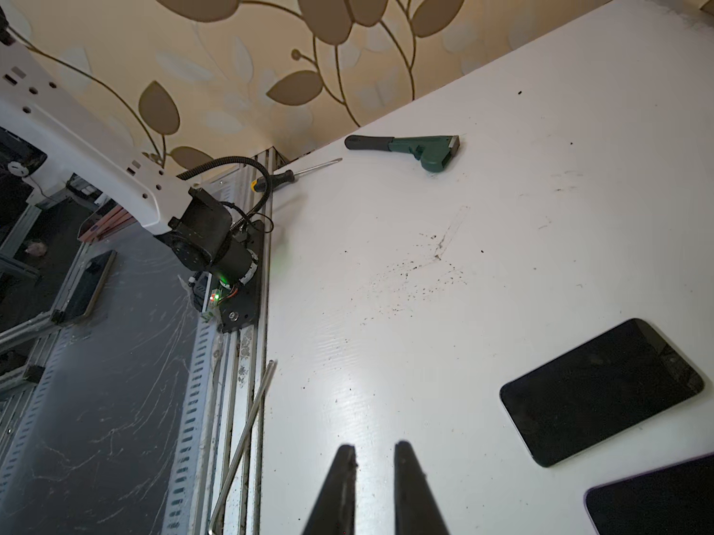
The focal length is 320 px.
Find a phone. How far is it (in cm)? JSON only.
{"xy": [624, 377], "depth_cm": 27.8}
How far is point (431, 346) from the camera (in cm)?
36.4
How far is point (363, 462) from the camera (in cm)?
33.1
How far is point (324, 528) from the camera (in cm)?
6.3
